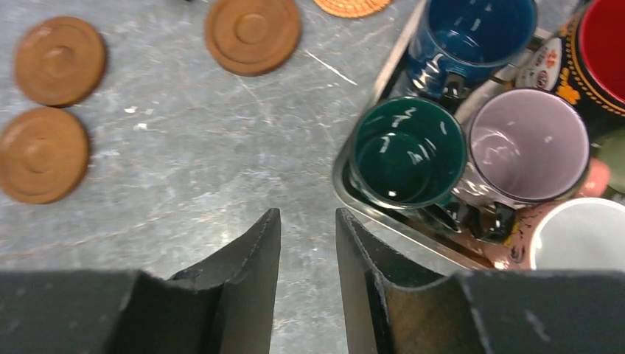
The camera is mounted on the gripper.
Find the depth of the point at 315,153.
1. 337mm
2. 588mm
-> 1.
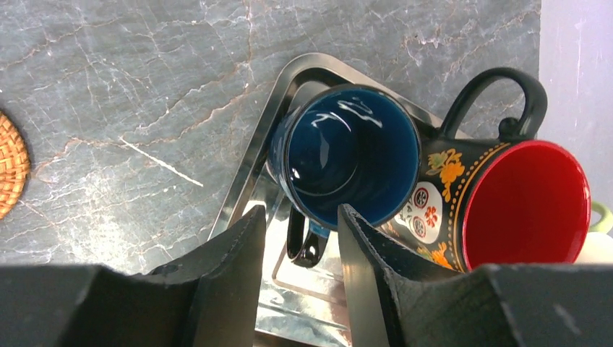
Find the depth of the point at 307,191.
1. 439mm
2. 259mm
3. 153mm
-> 2.
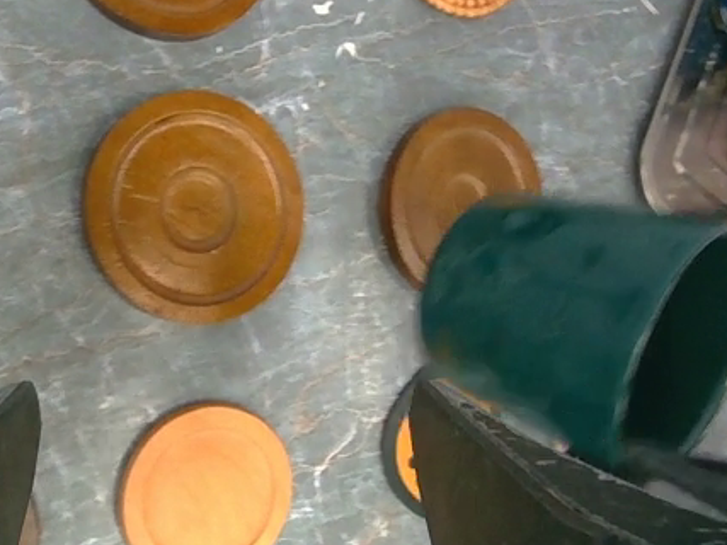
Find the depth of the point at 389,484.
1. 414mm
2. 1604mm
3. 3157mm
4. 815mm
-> 1.
